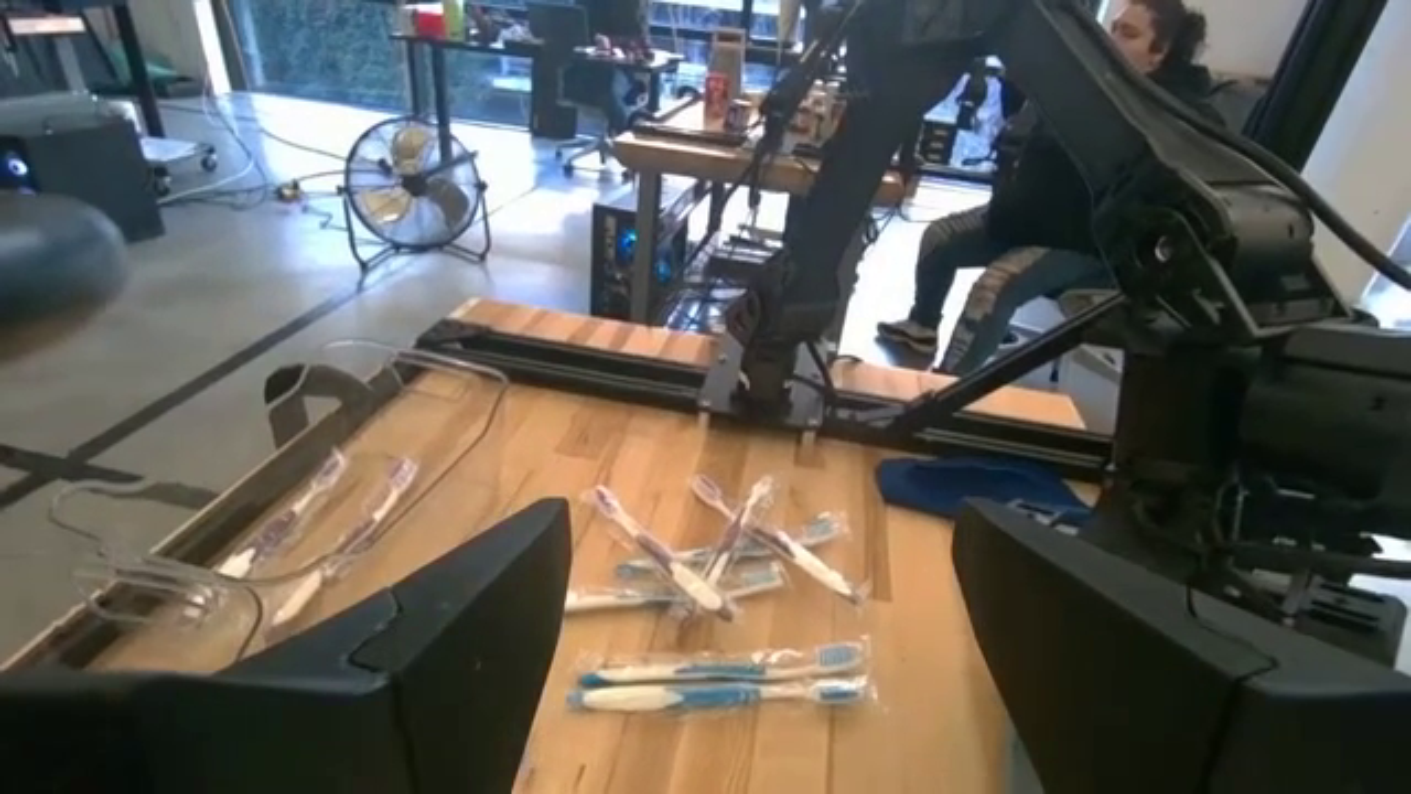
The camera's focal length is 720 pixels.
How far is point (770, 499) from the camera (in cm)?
62.8
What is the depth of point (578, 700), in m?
0.437
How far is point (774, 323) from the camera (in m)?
0.652
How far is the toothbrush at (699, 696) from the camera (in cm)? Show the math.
Physical size ≈ 19.0 cm
Edges: (569, 701), (867, 690)
Size in the image = √((867 − 569)² + (701 − 690)²) = 298 px
Depth = focal length × physical size ÷ size in the image = 720 × 19.0 ÷ 298 = 45.9 cm
